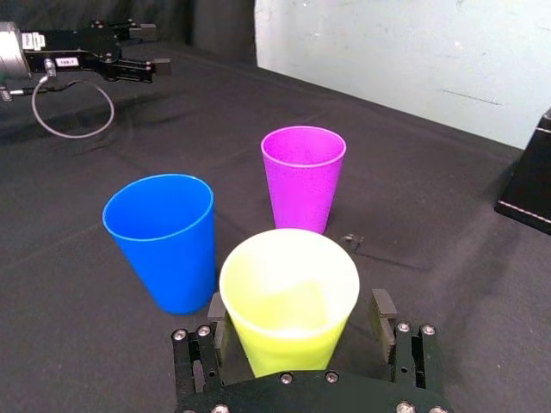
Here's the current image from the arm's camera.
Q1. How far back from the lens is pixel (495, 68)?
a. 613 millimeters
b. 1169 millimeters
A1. a.

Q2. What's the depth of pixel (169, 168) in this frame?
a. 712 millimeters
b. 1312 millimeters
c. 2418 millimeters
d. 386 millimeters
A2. d.

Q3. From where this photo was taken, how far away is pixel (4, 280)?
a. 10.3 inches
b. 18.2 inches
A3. a.

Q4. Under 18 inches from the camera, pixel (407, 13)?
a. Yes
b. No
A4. b.

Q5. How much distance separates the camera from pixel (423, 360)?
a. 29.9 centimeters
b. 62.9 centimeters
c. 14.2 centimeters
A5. c.

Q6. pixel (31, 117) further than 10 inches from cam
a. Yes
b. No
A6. a.

